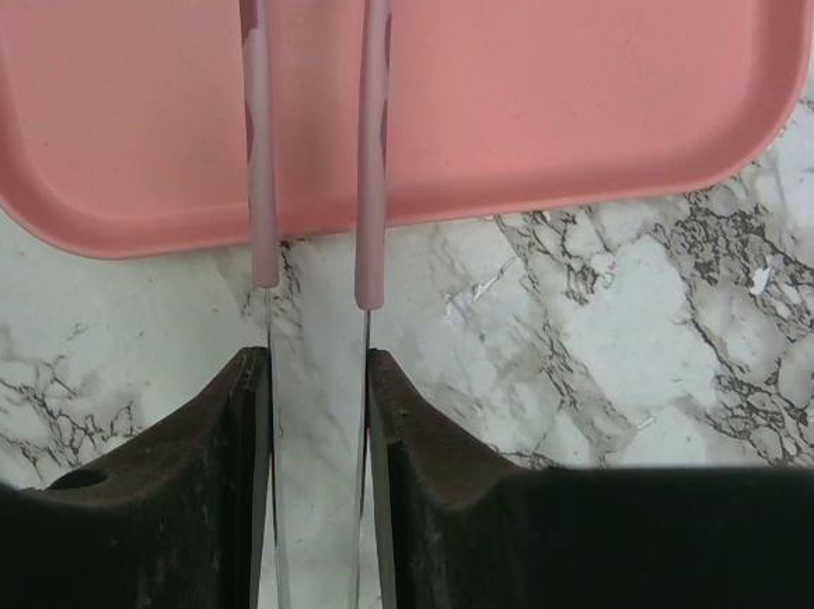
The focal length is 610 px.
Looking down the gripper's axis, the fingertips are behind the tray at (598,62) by 7.4cm.
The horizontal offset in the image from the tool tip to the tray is 7.7cm right.
